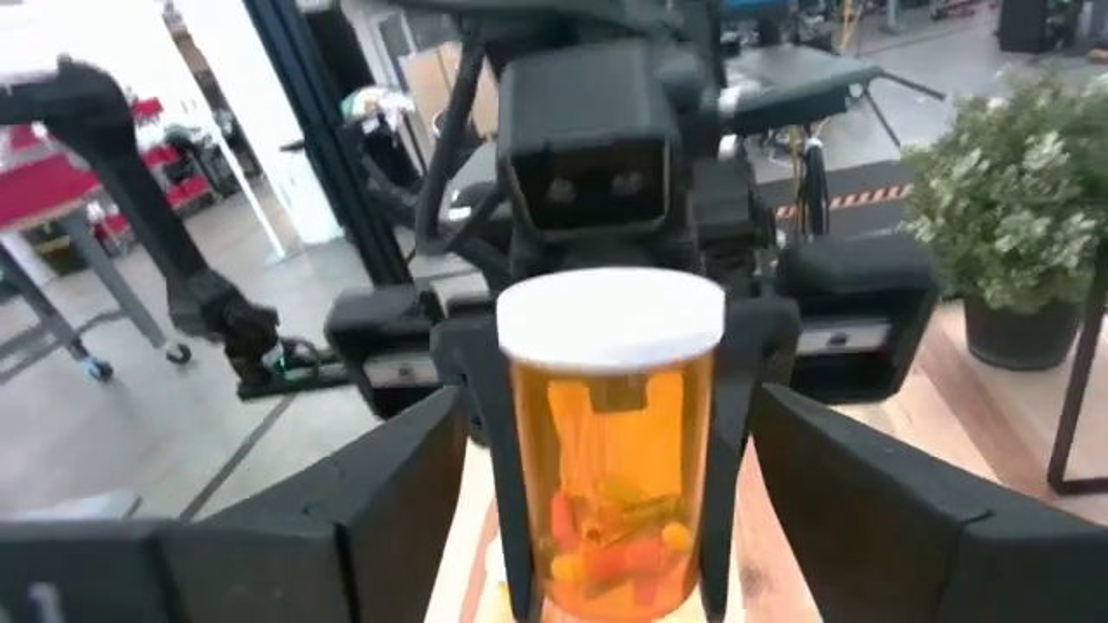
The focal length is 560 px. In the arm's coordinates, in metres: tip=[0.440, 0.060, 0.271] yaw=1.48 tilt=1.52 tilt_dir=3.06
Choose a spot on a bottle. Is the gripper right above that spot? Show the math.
Bottle: pixel (610, 457)
Where the gripper would land: (613, 409)
Offset right in the image ~ -0.004 m
Offset up in the image ~ -0.003 m
Image right, in the arm's axes = (cos(yaw), sin(yaw)) = (cos(1.48), sin(1.48)) = (0.091, 0.996)
Image up, in the arm's axes = (-sin(yaw), cos(yaw)) = (-0.996, 0.091)
Move = offset right * image right + offset up * image up = -0.004 * (0.091, 0.996) + (-0.003) * (-0.996, 0.091) = (0.003, -0.004) m
New position = tip + move = (0.440, 0.060) + (0.003, -0.004) = (0.443, 0.056) m
Distance to move = sqrt(0.003**2 + (-0.004)**2) = 0.005 m
Lined up (within 0.02 m)? 0.005 < 0.02, so yes
